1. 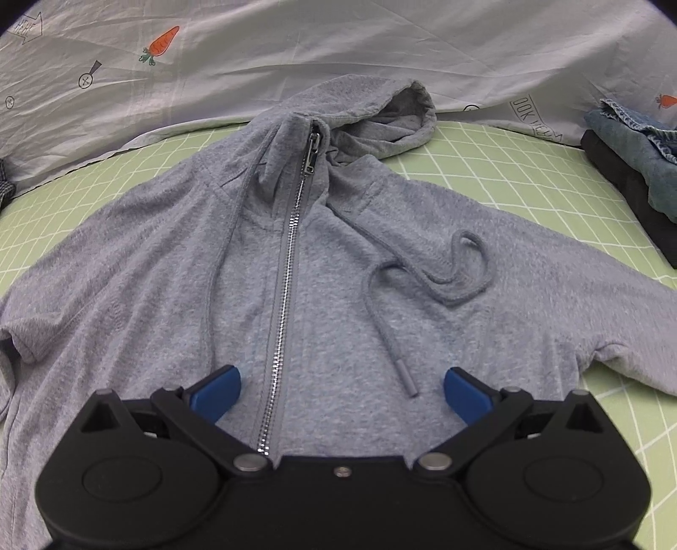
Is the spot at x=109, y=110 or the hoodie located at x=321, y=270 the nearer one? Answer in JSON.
{"answer": "hoodie located at x=321, y=270"}
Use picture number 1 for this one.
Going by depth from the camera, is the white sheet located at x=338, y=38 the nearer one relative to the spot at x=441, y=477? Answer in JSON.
{"answer": false}
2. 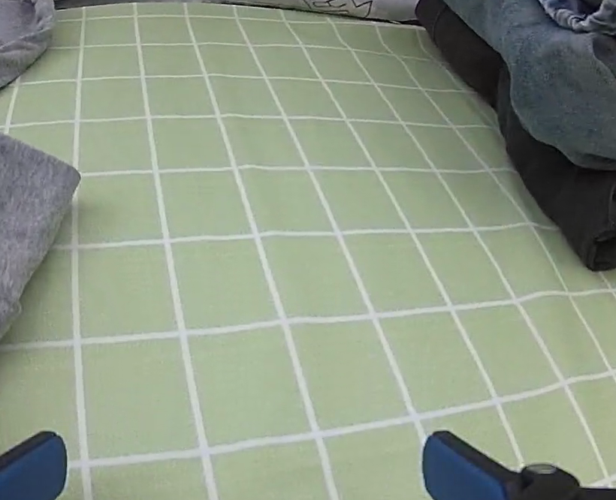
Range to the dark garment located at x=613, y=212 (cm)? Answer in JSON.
{"answer_cm": 25.6}
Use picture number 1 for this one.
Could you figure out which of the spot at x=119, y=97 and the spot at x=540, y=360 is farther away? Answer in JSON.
{"answer": "spot at x=119, y=97"}
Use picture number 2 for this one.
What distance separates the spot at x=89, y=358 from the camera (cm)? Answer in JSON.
{"answer_cm": 17.9}
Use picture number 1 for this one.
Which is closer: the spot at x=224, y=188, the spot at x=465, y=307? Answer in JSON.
{"answer": "spot at x=465, y=307"}
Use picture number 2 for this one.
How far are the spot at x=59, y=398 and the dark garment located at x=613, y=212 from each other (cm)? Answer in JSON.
{"answer_cm": 26.4}
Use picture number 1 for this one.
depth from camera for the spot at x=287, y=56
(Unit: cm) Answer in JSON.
{"answer_cm": 32.3}
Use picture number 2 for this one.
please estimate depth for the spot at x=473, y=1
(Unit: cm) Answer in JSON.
{"answer_cm": 32.2}
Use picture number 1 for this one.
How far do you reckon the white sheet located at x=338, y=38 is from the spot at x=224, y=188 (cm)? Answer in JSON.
{"answer_cm": 28.3}
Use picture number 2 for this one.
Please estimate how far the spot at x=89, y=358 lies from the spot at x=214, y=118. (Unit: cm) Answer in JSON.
{"answer_cm": 16.3}
